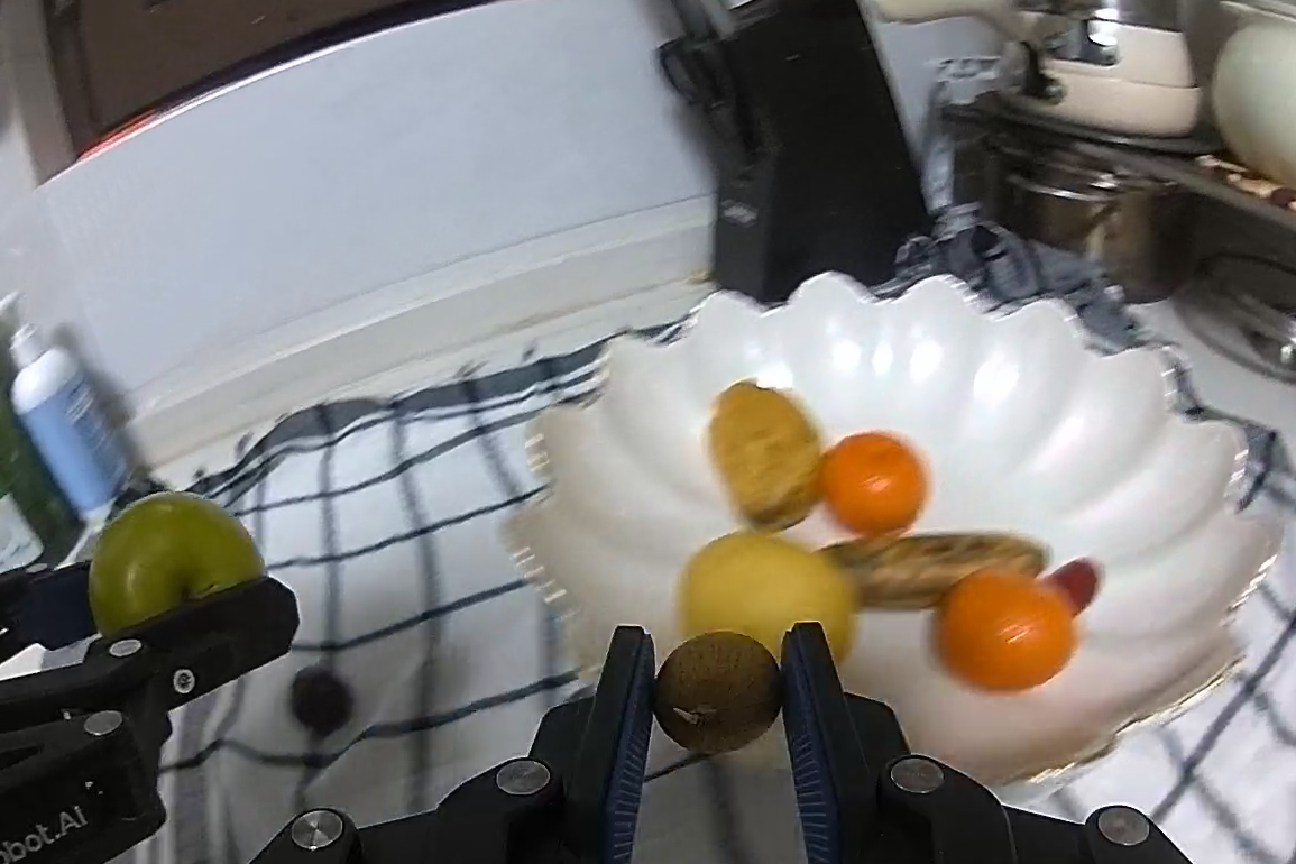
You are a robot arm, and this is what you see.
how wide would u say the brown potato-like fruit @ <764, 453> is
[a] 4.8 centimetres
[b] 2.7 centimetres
[a]
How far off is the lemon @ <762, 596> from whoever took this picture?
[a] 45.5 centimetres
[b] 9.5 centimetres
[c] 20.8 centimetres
[c]
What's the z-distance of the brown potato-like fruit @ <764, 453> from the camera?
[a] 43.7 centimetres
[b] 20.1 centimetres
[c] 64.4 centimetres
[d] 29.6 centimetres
[d]
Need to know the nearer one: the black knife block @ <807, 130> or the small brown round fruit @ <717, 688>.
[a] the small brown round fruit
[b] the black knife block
[a]
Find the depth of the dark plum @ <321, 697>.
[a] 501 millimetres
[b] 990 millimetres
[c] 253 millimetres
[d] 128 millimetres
[c]
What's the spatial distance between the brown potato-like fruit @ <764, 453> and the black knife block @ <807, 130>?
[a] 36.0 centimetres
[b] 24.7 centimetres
[b]
